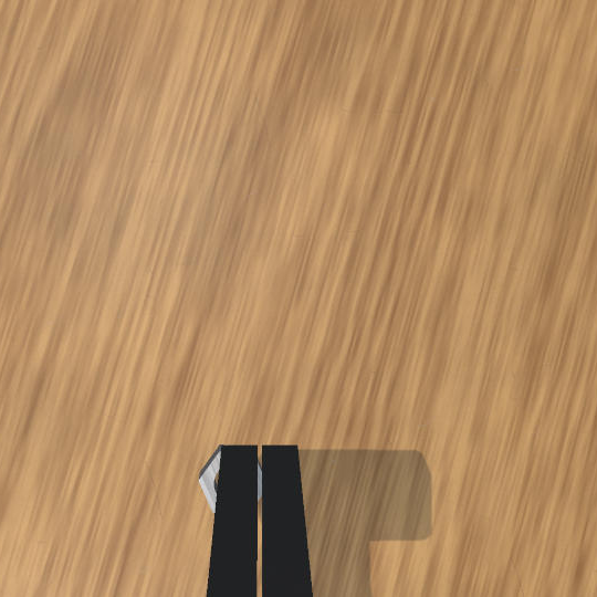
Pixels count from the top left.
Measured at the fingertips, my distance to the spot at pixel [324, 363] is 13 cm.
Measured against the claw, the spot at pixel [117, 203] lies left.
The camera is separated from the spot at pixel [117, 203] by 26 cm.
